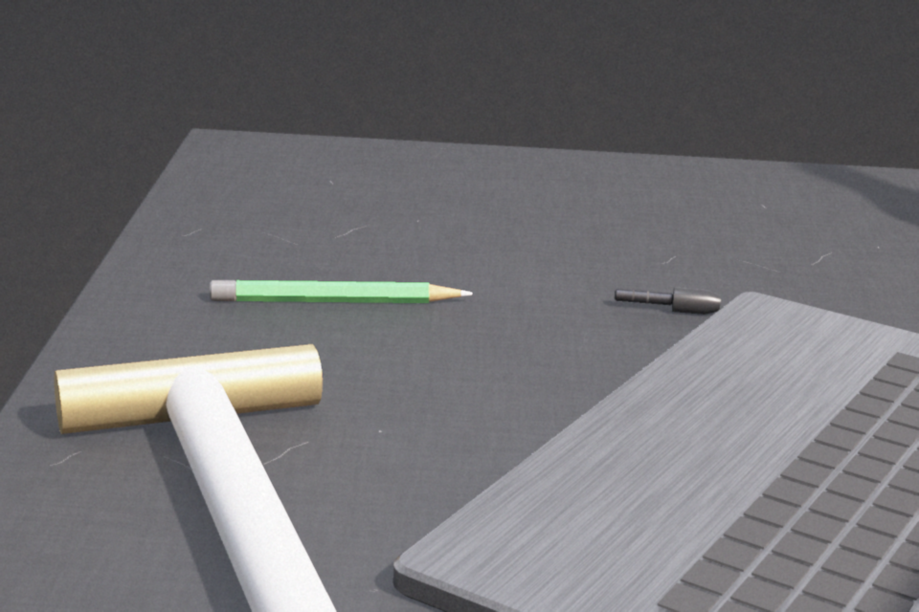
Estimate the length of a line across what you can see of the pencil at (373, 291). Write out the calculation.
Physical size ~ 13.2 cm
Edges: (210, 290), (471, 293)
Size in the image = sqrt((471 - 210)**2 + (293 - 290)**2) = 261 px
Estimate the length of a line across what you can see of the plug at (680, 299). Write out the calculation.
Physical size ~ 5.4 cm
Edges: (614, 294), (720, 303)
Size in the image = sqrt((720 - 614)**2 + (303 - 294)**2) = 106 px
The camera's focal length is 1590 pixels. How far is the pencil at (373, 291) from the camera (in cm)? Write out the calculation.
Distance from the camera = focal length * physical size / size in the image = 1590 * 13.2 / 261 = 80.4 cm
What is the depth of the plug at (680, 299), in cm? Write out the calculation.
Distance from the camera = focal length * physical size / size in the image = 1590 * 5.4 / 106 = 81.0 cm
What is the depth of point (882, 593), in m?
0.559
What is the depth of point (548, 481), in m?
0.625
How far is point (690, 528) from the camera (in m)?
0.596
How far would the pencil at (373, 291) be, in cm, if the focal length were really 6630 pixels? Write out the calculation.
Distance from the camera = focal length * physical size / size in the image = 6630 * 13.2 / 261 = 335.3 cm
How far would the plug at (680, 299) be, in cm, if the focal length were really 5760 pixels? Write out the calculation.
Distance from the camera = focal length * physical size / size in the image = 5760 * 5.4 / 106 = 293.4 cm
